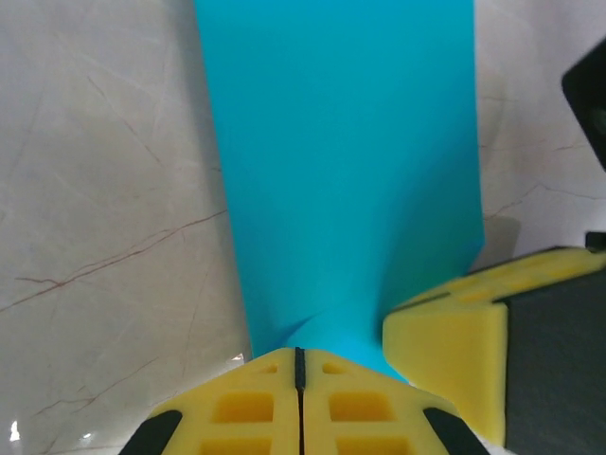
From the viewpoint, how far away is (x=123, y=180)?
0.273 feet

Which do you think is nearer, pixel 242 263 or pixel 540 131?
pixel 242 263

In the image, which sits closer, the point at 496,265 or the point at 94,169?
the point at 94,169

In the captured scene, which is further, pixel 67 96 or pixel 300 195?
pixel 300 195

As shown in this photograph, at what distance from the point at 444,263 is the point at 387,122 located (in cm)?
5.5

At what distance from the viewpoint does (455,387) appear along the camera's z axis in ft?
0.312

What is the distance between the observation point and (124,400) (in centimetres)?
9.0

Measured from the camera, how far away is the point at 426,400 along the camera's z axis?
64 millimetres

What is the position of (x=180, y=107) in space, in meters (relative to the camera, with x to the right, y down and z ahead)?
(-0.027, -0.028, 0.086)

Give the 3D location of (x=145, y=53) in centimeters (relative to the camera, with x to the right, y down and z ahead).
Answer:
(-3.4, -3.9, 8.1)

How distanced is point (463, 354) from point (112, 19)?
0.368 ft

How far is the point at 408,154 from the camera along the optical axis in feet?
0.388

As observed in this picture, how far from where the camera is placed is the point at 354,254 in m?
0.114

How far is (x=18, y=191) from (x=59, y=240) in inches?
0.48

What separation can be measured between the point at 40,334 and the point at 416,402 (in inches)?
3.10

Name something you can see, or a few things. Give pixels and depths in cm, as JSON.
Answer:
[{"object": "sheet", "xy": [341, 161], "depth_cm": 10.7}]

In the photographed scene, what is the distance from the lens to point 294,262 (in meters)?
0.105

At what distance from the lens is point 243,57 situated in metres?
0.091
